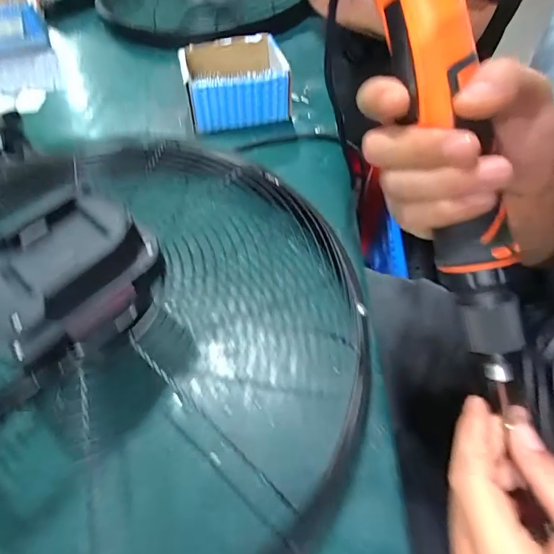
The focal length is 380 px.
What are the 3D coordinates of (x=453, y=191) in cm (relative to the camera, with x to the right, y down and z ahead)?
(8.8, -4.4, 19.3)

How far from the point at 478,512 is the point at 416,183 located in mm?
161

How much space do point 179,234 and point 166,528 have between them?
0.840 feet

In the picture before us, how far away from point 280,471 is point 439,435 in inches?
8.77

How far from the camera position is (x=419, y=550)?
40.3 cm

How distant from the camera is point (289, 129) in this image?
0.495 m

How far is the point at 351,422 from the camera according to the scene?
0.316m

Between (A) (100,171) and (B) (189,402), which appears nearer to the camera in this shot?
(B) (189,402)

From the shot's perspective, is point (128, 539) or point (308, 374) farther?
point (308, 374)

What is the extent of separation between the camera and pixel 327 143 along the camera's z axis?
481mm

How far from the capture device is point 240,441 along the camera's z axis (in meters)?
0.309

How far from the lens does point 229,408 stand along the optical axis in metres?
0.321

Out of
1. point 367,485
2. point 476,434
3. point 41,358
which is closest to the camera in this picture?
point 476,434

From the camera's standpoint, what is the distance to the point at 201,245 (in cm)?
40.8

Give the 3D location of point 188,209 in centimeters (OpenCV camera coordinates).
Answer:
(-10.0, -7.8, 42.0)

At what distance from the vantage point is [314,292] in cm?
37.6

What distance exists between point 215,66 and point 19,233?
40.8 cm

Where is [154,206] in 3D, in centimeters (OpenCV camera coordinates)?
(-13.6, -8.0, 41.3)

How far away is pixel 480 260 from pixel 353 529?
0.662 feet

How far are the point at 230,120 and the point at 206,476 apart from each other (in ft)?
1.333

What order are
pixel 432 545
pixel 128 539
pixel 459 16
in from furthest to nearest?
pixel 432 545 → pixel 128 539 → pixel 459 16

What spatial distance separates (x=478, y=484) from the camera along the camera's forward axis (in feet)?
0.667

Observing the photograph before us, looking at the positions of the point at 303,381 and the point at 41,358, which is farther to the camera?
the point at 303,381
